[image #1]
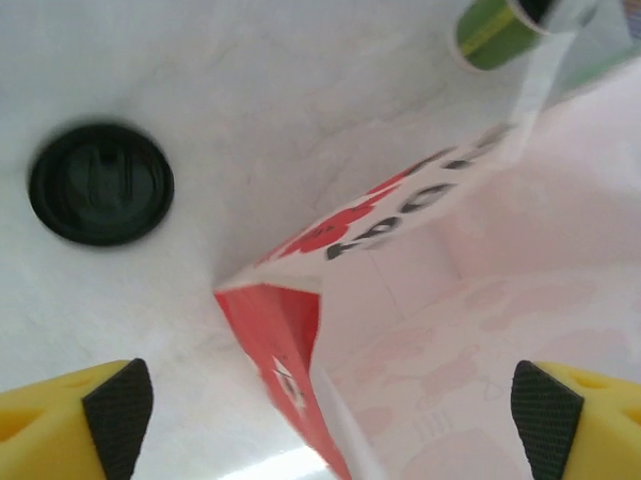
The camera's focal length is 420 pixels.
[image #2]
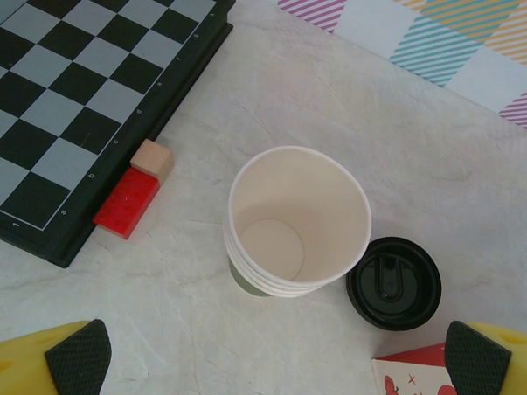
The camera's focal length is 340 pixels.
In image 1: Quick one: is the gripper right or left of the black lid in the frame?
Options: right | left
right
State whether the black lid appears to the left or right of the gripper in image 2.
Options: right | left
right
